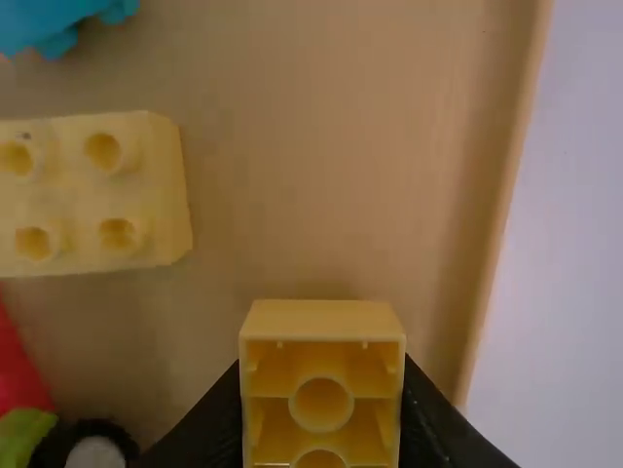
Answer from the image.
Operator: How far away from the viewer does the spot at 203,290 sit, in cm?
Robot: Looks like 10.0 centimetres.
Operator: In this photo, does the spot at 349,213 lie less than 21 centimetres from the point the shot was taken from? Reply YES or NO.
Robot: YES
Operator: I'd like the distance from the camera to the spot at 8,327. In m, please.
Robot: Roughly 0.099 metres.
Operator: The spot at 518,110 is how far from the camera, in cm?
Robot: About 9.4 centimetres from the camera.
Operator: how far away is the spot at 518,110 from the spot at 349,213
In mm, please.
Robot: I get 49 millimetres.
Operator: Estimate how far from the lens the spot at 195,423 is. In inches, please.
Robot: It's about 2.4 inches away.
